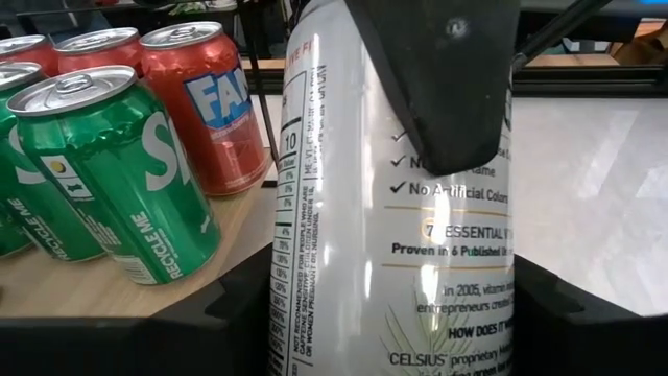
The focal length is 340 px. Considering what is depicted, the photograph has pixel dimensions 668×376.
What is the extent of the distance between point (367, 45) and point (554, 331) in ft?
0.21

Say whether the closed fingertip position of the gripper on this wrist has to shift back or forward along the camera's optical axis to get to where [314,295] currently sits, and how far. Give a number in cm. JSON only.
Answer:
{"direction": "back", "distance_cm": 4.5}

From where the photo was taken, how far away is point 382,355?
0.197 feet

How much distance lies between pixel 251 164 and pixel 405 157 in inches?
8.89

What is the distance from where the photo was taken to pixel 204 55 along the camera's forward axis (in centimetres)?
21.5

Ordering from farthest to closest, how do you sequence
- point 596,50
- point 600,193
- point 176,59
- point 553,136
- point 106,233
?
1. point 596,50
2. point 553,136
3. point 600,193
4. point 176,59
5. point 106,233

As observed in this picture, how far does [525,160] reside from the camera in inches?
14.39

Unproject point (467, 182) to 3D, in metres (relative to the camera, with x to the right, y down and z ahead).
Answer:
(0.025, -0.002, 0.066)

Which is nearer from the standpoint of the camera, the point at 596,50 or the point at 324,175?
the point at 324,175

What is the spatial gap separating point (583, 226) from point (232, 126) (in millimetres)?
303

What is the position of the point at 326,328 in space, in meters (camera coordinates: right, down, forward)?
(-0.002, 0.026, 0.063)

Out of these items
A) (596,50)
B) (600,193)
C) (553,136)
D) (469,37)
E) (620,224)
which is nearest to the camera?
(469,37)

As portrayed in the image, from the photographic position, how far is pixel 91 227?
0.581ft

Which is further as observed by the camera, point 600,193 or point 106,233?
point 600,193

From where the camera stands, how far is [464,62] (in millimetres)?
61

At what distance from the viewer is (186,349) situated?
0.04m

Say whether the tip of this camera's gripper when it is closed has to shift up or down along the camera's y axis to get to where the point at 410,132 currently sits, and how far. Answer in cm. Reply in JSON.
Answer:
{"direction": "up", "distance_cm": 3.0}

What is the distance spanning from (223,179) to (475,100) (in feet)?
0.76

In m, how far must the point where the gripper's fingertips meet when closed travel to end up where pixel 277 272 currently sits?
0.04

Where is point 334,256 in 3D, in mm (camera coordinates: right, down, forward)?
(0, 12, 64)

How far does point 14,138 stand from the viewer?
0.18 meters

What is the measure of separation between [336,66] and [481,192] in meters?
0.04

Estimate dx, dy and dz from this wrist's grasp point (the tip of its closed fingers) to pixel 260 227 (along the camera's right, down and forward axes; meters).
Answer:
(-0.082, 0.015, 0.209)

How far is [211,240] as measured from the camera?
0.22 meters

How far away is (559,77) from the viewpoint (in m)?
0.48

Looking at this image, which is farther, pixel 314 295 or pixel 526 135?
pixel 526 135

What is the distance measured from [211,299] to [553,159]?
0.40 meters
